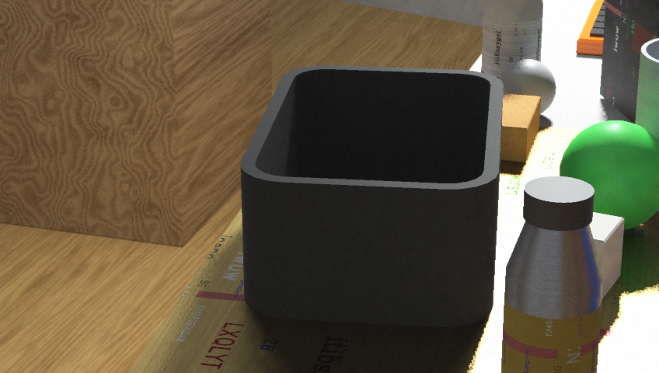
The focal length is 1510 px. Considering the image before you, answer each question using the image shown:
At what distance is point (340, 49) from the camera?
446.0 centimetres

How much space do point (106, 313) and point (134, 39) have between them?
0.554 meters

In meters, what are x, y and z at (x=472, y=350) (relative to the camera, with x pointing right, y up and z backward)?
(0.074, -0.085, -0.783)

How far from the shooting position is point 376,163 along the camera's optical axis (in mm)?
983

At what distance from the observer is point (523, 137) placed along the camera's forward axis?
1021 millimetres

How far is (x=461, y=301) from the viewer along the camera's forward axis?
802 millimetres

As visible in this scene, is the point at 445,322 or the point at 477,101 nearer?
the point at 445,322

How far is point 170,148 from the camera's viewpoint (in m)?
3.084

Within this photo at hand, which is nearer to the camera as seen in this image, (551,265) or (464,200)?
(551,265)

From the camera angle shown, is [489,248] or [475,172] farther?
[475,172]

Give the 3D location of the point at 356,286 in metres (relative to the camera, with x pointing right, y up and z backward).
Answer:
(0.014, -0.053, -0.804)

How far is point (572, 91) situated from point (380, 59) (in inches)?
126.26

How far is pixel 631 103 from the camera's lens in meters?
1.099

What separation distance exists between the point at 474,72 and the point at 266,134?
168 millimetres

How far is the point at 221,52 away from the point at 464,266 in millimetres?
2491

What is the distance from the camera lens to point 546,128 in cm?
109.0

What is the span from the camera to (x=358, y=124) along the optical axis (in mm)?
974
